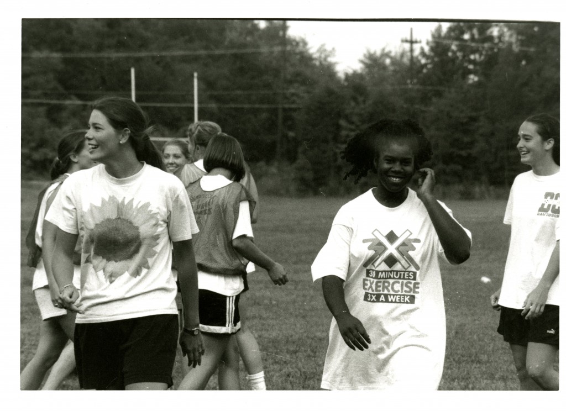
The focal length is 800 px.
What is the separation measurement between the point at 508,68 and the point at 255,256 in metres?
22.9

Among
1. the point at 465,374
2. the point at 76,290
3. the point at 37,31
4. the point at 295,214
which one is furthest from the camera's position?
the point at 37,31

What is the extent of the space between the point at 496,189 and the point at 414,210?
2011cm

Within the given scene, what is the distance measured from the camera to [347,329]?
3.40m

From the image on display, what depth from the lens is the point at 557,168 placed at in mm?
4305

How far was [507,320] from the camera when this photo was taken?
443cm

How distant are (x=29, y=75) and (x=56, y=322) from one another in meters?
28.0

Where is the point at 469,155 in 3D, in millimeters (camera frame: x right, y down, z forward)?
(5682, -1524, 24516)

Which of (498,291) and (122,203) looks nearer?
(122,203)

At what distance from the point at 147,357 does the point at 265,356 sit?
2.88 meters

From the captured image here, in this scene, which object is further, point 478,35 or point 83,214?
point 478,35

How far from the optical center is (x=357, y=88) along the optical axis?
909 inches

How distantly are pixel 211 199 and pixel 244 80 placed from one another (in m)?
27.7

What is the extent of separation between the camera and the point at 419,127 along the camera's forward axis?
3.82 metres

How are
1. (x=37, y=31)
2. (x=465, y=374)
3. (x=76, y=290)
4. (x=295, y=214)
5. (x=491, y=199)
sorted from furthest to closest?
1. (x=37, y=31)
2. (x=491, y=199)
3. (x=295, y=214)
4. (x=465, y=374)
5. (x=76, y=290)

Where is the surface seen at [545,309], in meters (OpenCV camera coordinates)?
(1.37, 0.55, 4.22)

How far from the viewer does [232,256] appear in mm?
4582

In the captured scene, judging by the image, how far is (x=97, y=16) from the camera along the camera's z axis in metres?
3.68

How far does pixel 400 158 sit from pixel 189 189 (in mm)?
1505

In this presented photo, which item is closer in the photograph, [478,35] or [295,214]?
[295,214]

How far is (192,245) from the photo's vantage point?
145 inches

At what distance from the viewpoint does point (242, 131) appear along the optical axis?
27188 millimetres

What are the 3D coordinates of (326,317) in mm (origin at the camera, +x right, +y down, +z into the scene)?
(432, 1120, 8016)
